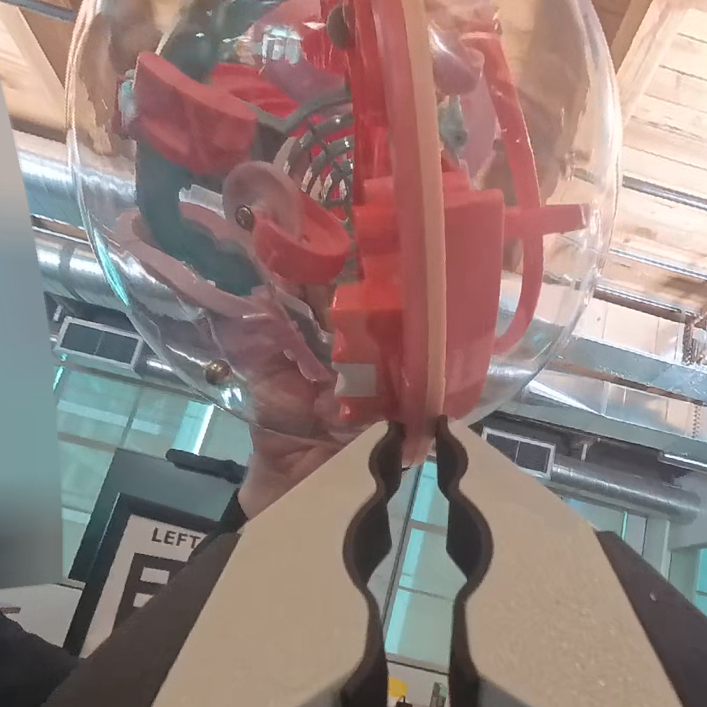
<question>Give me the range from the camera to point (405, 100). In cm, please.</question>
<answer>That's 11.6 cm.</answer>
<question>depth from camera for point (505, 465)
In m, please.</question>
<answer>It's roughly 0.107 m from the lens.</answer>
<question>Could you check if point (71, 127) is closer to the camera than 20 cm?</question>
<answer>yes</answer>
